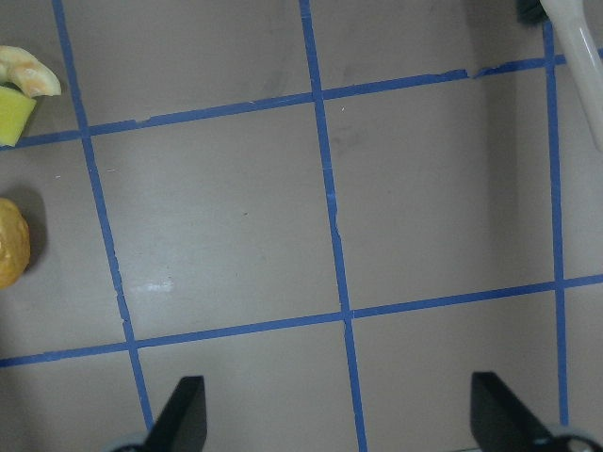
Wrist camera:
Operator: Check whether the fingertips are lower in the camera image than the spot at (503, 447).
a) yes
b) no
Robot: b) no
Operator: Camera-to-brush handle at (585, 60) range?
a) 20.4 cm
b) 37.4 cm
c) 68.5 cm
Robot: b) 37.4 cm
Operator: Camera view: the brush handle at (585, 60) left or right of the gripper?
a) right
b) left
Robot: a) right
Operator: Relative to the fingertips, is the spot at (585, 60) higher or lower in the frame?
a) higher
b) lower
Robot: a) higher
